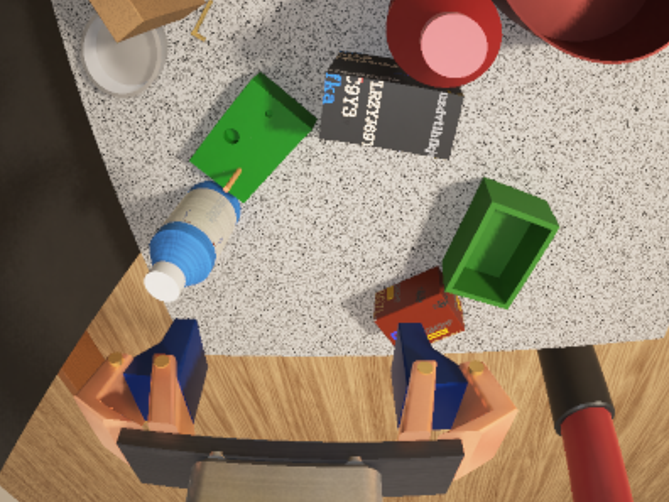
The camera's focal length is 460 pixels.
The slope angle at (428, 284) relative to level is 90°.
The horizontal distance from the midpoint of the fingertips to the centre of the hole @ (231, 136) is 10.3 cm.
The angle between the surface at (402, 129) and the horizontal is 0°.
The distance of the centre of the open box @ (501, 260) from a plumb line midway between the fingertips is 16.9 cm.
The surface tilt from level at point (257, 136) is 0°.
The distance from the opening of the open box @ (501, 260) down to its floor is 4.0 cm.
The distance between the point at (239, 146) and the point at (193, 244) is 8.8 cm.
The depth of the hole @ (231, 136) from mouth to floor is 0.8 cm.
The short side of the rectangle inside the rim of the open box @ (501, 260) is 5.5 cm.
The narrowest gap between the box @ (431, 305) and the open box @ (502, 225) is 0.5 cm.
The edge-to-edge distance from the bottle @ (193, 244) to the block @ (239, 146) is 1.4 cm.
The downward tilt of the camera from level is 54°.
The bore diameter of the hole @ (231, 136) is 1.4 cm.
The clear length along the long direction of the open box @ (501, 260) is 8.6 cm.
